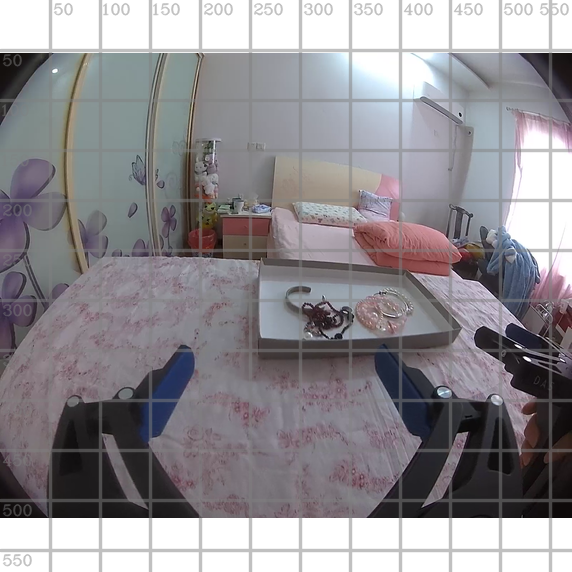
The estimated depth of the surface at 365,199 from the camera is 206.7 centimetres.
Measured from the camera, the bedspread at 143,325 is 26.2 centimetres away.
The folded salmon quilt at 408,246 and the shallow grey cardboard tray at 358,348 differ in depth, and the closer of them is the shallow grey cardboard tray.
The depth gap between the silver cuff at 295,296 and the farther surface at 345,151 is 158.9 centimetres.
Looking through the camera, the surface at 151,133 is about 96.9 centimetres away.
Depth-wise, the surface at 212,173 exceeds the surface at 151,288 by 144.0 centimetres.
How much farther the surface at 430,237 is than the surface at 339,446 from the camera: 106.8 centimetres.
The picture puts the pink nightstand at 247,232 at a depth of 196.5 centimetres.
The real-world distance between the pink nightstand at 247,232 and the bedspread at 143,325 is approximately 179.7 centimetres.
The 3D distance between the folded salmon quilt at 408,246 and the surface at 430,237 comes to 26.2 centimetres.
